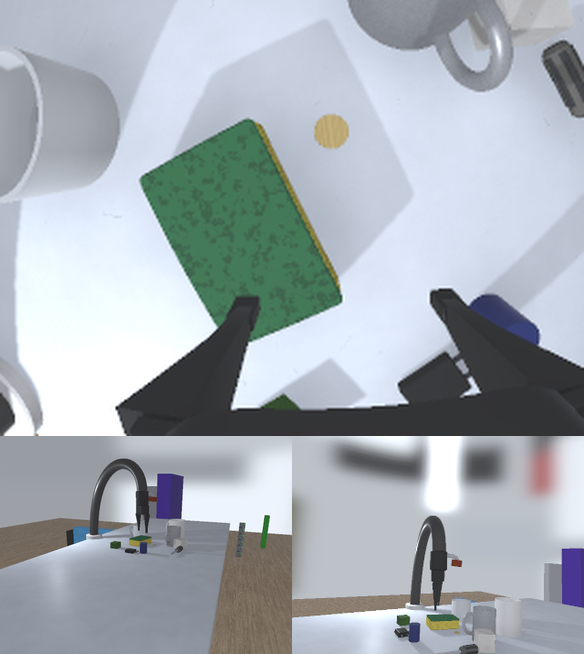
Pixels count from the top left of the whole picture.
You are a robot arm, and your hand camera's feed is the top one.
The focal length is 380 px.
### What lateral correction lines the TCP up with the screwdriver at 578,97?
right 154 mm

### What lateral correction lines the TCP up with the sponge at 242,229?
left 49 mm

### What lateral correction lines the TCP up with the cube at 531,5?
right 103 mm

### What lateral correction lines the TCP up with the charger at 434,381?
right 66 mm

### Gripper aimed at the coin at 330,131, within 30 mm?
no

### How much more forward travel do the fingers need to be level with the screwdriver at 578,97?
roughly 60 mm

